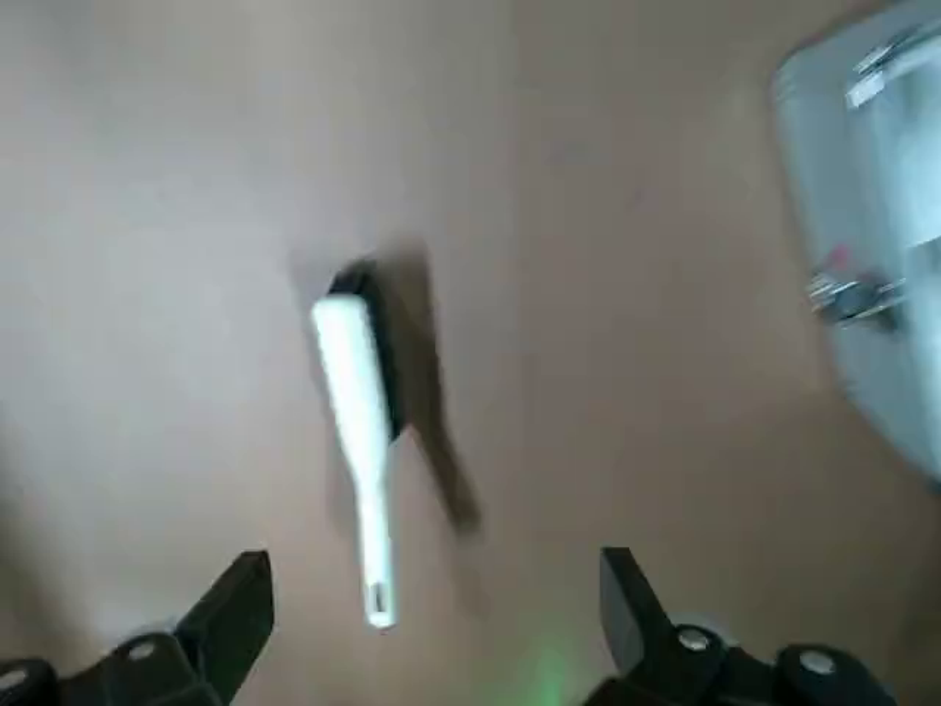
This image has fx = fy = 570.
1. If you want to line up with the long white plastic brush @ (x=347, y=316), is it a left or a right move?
left
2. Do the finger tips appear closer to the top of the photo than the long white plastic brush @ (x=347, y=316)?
no
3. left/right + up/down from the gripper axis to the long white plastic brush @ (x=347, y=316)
left 8.3cm and up 5.2cm
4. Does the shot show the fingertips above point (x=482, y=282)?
no
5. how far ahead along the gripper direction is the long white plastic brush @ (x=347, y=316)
26.6cm
